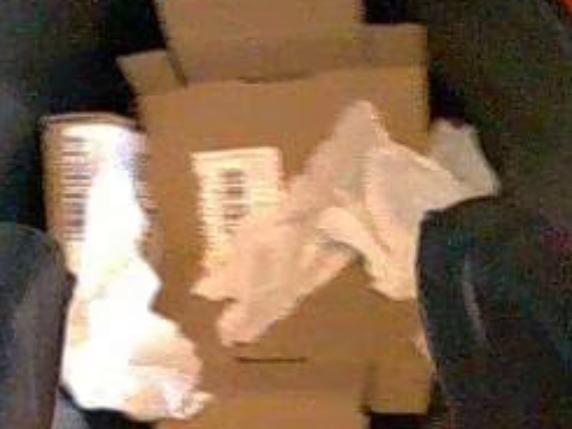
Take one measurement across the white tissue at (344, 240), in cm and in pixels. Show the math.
Actual size ≈ 15.6 cm
Edge pixels: (254, 339), (452, 124)
Size in pixels = √((452 − 254)² + (339 − 124)²) = 292 px
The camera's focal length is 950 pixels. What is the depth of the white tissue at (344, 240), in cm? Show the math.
Distance = focal length × actual size / size in pixels = 950 × 15.6 / 292 = 50.8 cm
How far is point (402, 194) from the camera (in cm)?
49.2
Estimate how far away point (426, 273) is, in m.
0.10
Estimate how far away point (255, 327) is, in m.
0.51
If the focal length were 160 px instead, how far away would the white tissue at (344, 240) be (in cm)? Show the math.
Distance = focal length × actual size / size in pixels = 160 × 15.6 / 292 = 8.5 cm
